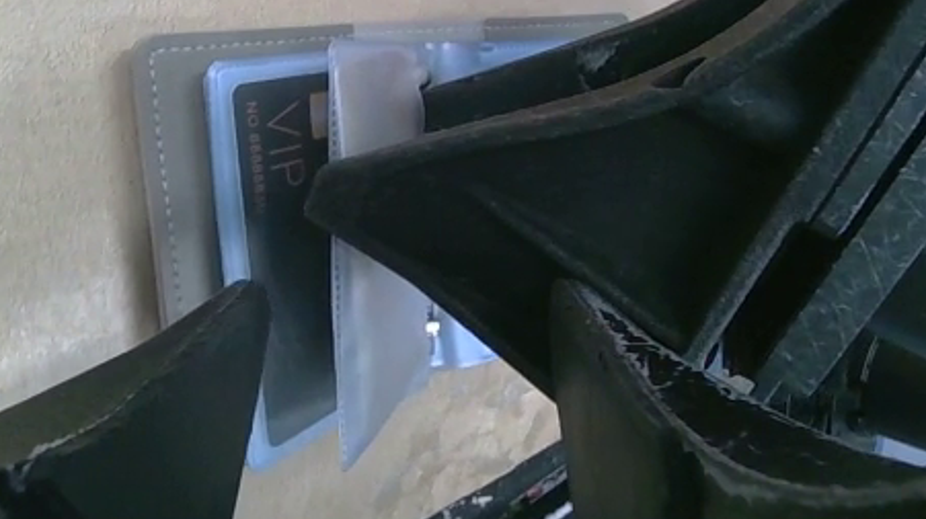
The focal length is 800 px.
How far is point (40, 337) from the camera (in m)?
0.17
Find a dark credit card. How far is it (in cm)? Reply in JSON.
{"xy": [280, 113], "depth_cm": 18.6}
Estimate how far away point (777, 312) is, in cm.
14.2
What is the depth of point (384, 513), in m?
0.24
